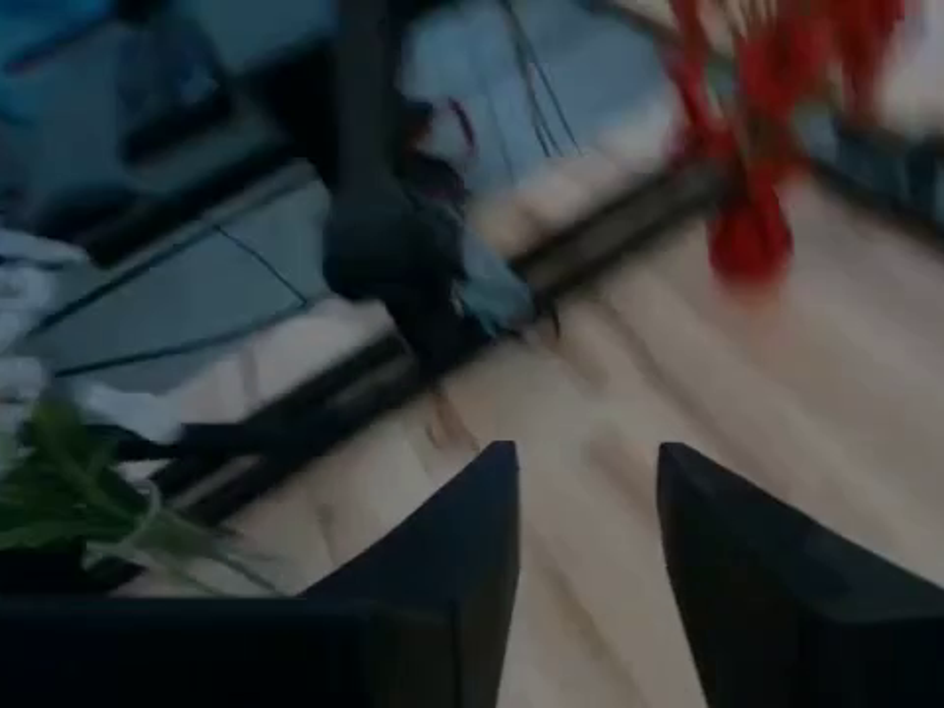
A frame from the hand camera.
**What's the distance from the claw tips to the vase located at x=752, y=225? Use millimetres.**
Approx. 445mm.

